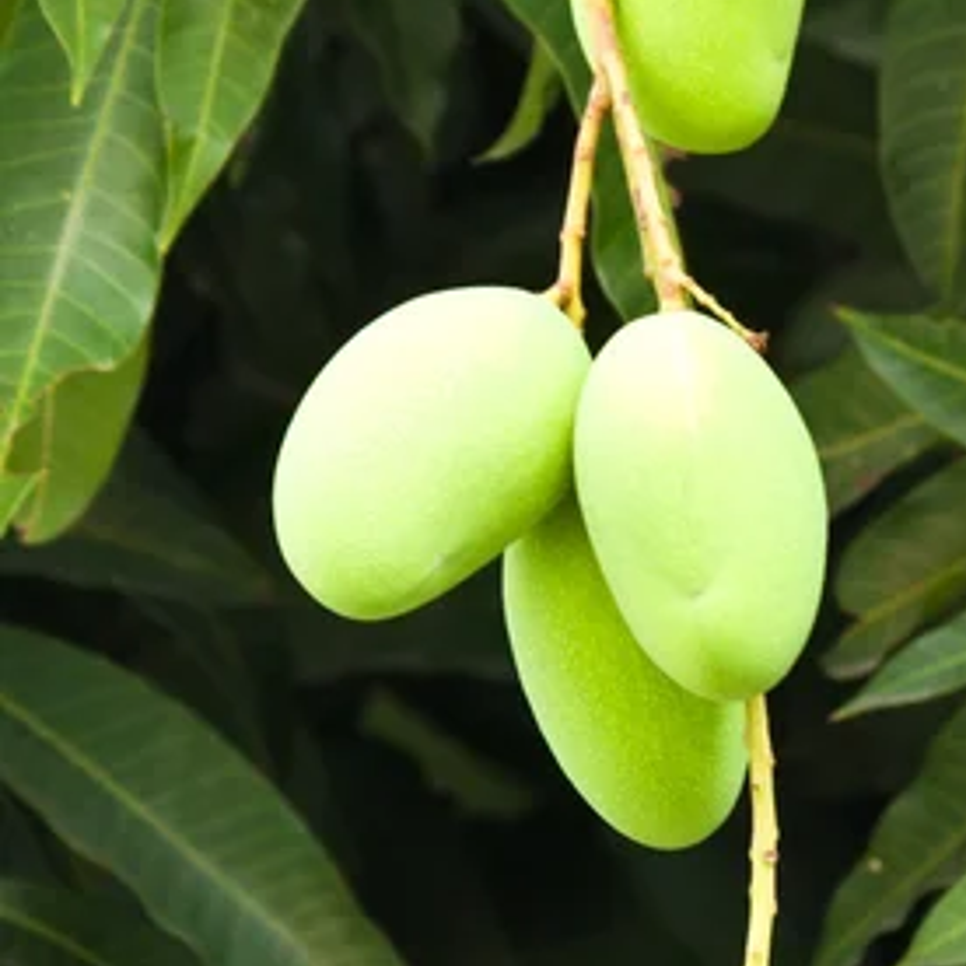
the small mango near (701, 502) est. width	0.06 m
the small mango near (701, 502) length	0.10 m
